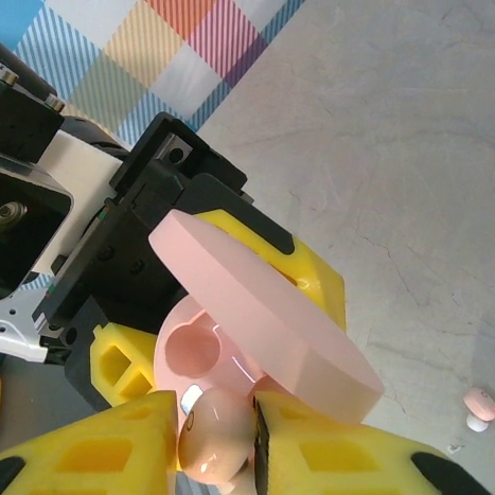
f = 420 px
(1) What's the z-distance of the pink earbud at column 216, row 429 from the camera?
Solution: 3.2 inches
